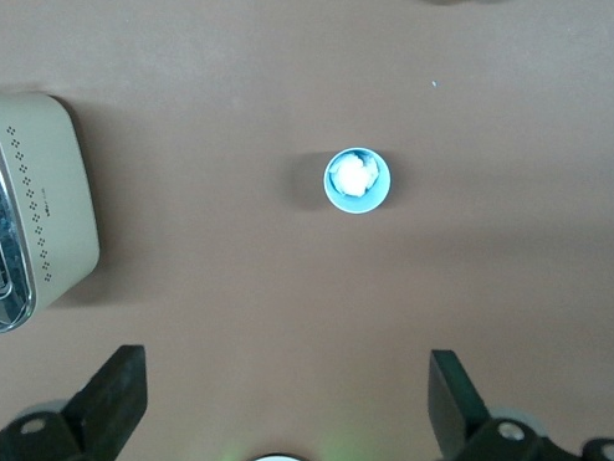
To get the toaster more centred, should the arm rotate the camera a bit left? yes
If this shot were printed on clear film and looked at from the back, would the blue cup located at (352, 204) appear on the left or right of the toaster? left
